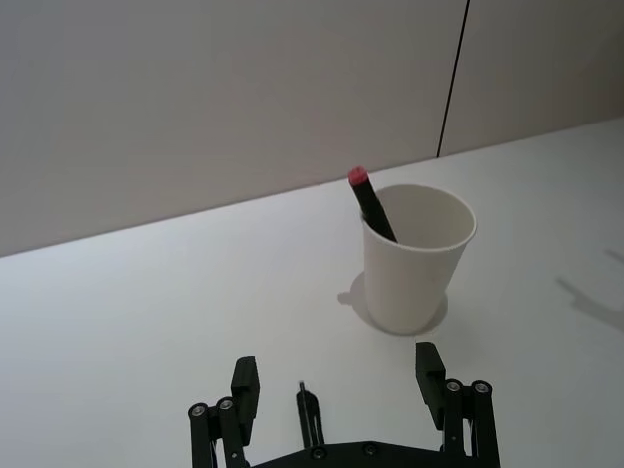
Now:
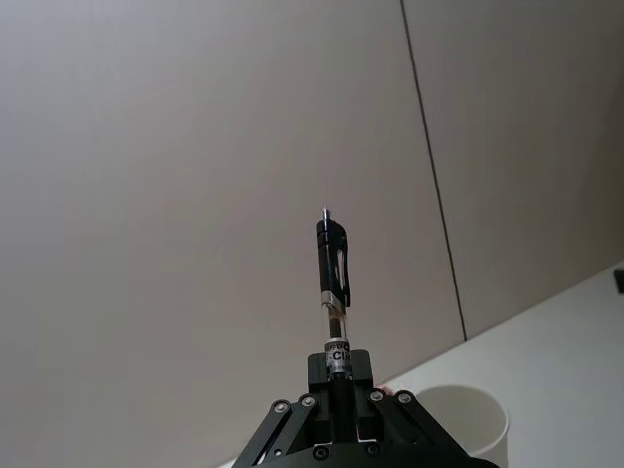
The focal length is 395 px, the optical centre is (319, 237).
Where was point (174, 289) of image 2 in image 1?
[106, 95]
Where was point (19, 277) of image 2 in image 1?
out of view
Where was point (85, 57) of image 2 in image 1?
out of view
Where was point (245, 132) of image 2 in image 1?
out of view
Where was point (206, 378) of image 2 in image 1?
[139, 203]
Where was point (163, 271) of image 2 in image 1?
[92, 68]
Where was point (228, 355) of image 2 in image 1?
[166, 183]
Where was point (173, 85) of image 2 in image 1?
out of view
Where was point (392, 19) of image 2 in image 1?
out of view
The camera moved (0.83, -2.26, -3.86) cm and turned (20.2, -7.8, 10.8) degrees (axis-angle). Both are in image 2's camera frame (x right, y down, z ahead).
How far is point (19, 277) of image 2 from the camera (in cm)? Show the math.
Match in image 1: out of view, so can't triangulate
Depth by eye ≈ 42.7 cm
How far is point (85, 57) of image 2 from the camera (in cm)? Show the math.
Match in image 1: out of view, so can't triangulate
Depth by eye ≈ 40.9 cm
